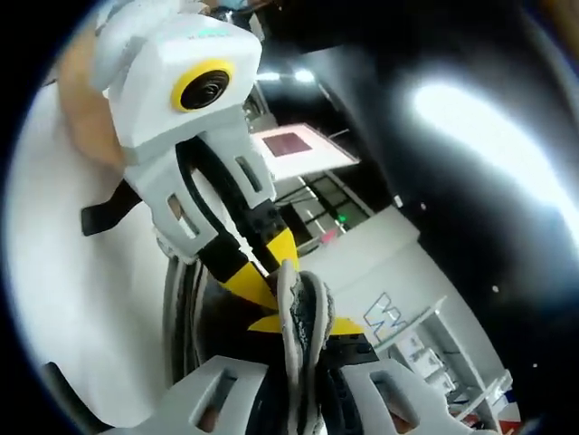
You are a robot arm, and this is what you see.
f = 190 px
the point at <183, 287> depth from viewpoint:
6.1 inches
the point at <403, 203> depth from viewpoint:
18.8 inches
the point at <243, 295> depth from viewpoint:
4.0 inches
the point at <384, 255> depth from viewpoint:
98.9 inches
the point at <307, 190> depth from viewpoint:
169.1 inches
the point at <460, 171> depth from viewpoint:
57.3 inches
